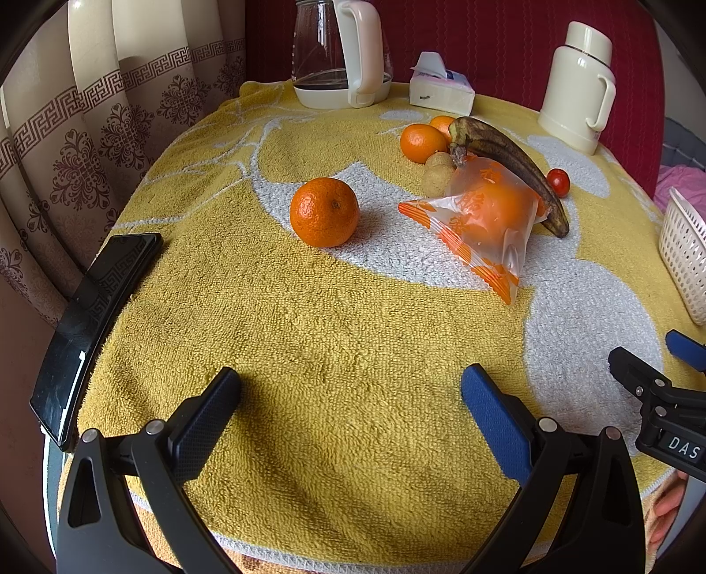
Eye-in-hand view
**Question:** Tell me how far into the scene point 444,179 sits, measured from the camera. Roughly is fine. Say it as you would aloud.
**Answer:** seventeen centimetres

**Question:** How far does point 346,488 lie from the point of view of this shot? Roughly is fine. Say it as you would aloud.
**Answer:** eight centimetres

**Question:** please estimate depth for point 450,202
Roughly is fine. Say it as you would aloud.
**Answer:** thirteen centimetres

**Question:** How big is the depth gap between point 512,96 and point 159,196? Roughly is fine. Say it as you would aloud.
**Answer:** forty centimetres

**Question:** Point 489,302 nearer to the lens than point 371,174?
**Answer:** yes

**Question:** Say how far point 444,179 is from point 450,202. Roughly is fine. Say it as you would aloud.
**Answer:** five centimetres

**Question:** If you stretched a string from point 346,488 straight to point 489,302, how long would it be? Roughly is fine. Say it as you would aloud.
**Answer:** eleven centimetres

